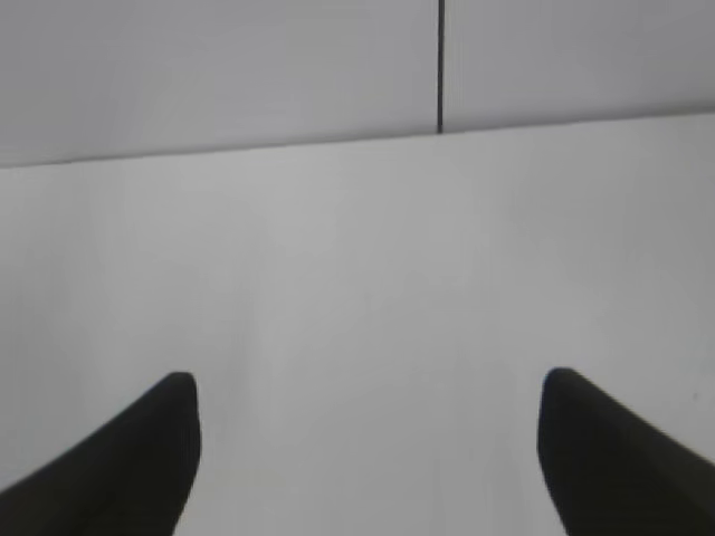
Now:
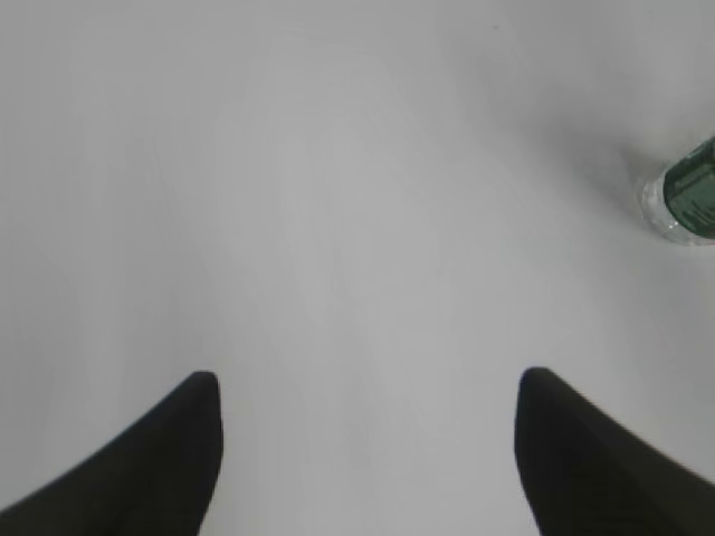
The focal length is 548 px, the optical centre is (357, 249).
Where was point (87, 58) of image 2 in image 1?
[114, 385]
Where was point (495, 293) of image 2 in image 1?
out of view
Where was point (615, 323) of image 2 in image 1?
out of view
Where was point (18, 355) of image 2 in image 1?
out of view
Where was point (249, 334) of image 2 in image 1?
out of view
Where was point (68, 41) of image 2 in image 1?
[101, 357]
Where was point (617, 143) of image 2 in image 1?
out of view
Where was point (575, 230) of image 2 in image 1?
out of view
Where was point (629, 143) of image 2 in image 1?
out of view
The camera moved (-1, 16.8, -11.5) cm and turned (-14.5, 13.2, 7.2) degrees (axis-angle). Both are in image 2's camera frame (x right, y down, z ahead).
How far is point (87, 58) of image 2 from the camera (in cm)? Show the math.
In image 1: (114, 385)
Lens distortion: small
With the camera's turn undone = (114, 385) rotated by (14.5, -13.2, -7.2) degrees = (-30, 292)
Parallax in y = 292 - 58 = 234 px
Pixels from centre = 292 - 249 = 43 px
Depth = (focal length × move down - pixels from centre × move ahead) / parallax = (548 × 16.8 - 43 × (-11.5)) / 234 = (9206.4 - (-494.5)) / 234 = 9700.9 / 234 = 41.5 cm
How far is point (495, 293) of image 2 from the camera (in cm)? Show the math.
In image 1: out of view, so can't triangulate
Depth by eye ≈ 36.7 cm
